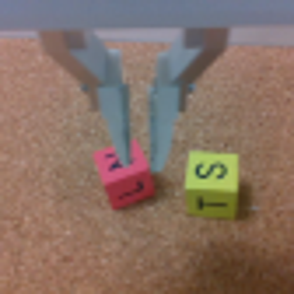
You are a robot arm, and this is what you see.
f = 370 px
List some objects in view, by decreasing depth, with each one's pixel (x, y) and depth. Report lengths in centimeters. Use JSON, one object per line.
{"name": "red letter cube", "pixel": [131, 183], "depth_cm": 26.6}
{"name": "yellow letter cube", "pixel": [211, 180], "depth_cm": 25.0}

